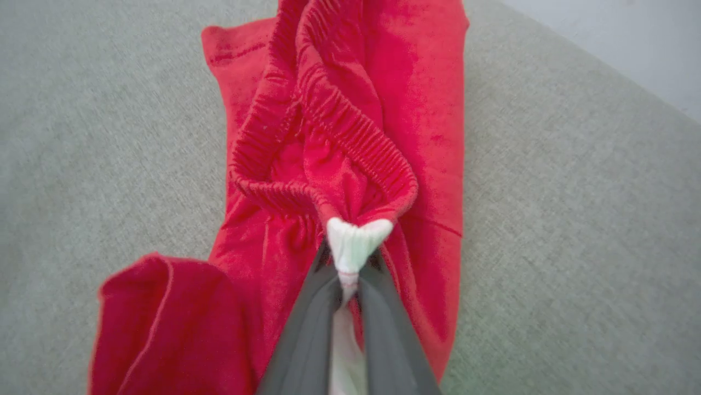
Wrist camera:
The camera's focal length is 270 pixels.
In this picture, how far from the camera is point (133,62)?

18.1 centimeters

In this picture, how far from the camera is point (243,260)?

11.3 centimeters

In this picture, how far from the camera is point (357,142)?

10.9 centimeters

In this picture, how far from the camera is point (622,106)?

17.9 centimeters

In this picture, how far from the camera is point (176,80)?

17.1 centimeters

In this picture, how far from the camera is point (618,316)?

11.5 centimeters

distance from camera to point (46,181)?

14.9 centimeters

